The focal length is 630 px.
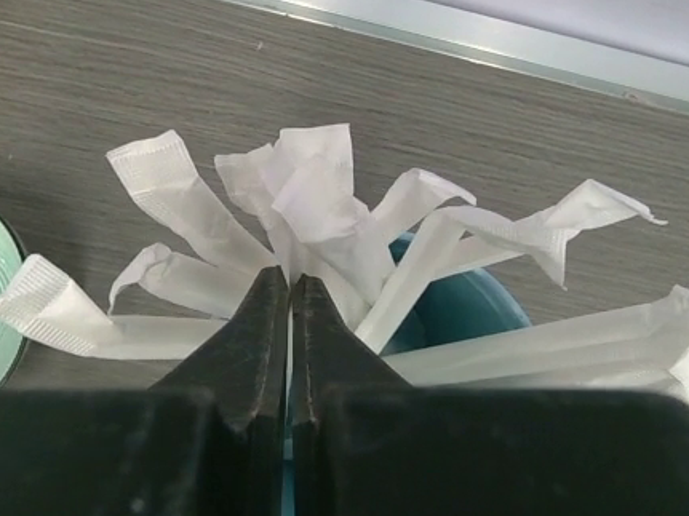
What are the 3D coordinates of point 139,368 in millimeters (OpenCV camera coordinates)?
(-105, 56, 317)

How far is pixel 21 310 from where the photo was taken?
124mm

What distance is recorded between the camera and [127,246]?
0.32m

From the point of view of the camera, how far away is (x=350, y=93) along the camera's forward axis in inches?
13.33

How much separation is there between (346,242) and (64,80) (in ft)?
0.84

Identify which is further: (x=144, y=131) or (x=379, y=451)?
(x=144, y=131)

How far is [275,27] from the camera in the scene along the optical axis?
33.7 cm

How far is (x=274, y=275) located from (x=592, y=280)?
0.26 metres

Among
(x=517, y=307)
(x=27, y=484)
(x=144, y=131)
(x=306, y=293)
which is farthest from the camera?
(x=144, y=131)

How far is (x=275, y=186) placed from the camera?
13.3 centimetres

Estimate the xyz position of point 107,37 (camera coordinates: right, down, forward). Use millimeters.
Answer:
(-129, -120, 326)

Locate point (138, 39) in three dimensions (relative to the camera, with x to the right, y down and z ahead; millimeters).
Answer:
(-113, -120, 328)

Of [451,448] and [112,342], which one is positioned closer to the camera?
[451,448]

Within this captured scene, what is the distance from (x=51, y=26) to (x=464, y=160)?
0.777 ft

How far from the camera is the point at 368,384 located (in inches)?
3.33

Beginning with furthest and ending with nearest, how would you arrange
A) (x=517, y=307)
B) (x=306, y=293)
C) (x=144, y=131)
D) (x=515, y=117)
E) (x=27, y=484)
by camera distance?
(x=515, y=117)
(x=144, y=131)
(x=517, y=307)
(x=306, y=293)
(x=27, y=484)

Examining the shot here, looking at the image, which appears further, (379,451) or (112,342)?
(112,342)

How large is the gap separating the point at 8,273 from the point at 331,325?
0.23 metres

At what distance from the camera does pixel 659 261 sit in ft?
1.16

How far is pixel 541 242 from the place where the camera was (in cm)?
14.8

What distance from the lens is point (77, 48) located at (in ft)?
1.06

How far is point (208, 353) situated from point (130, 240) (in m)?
0.24
